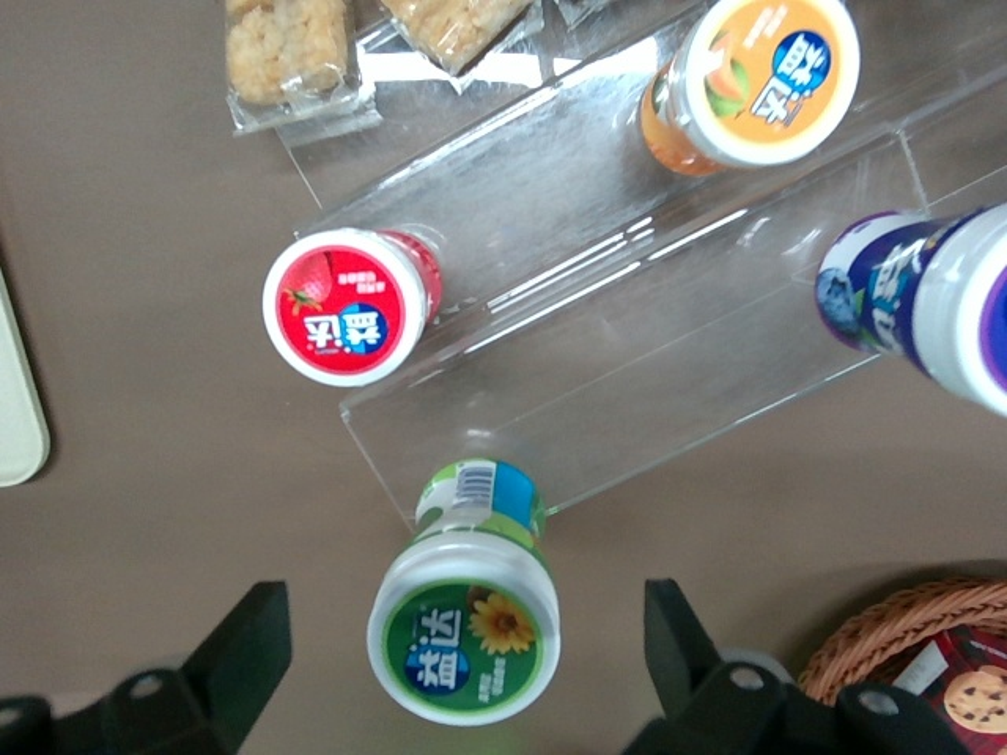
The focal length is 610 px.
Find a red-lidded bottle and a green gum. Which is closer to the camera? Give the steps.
Red-lidded bottle: pixel (343, 304), depth ≈ 20.8 cm
Green gum: pixel (466, 626), depth ≈ 16.6 cm
Depths: 16.6 < 20.8
Closer: green gum
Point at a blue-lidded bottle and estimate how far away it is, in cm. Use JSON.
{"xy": [930, 307], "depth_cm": 15.4}
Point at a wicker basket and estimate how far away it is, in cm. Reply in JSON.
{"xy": [914, 647], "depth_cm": 37.5}
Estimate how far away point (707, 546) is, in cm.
41.6
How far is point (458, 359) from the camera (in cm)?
23.7
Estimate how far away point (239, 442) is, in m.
0.405
